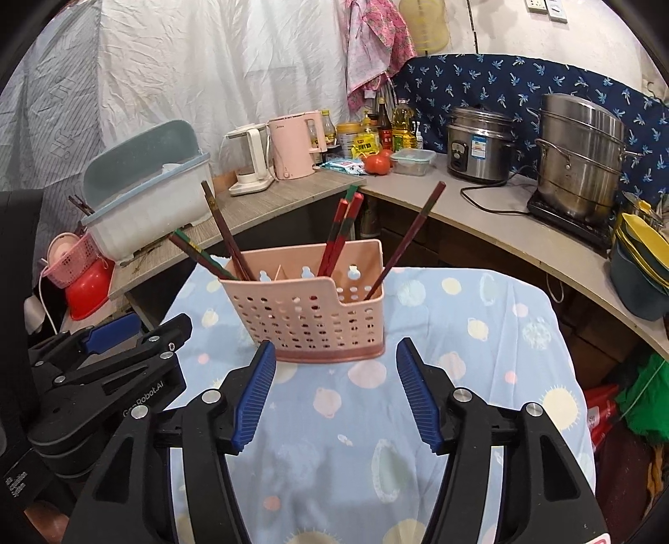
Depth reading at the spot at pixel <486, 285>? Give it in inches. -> 15.5 inches.
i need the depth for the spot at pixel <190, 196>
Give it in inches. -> 23.1 inches.
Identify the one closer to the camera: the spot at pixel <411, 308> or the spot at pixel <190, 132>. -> The spot at pixel <411, 308>.
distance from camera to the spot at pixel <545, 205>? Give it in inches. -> 20.5 inches.
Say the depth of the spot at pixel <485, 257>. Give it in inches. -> 24.2 inches.
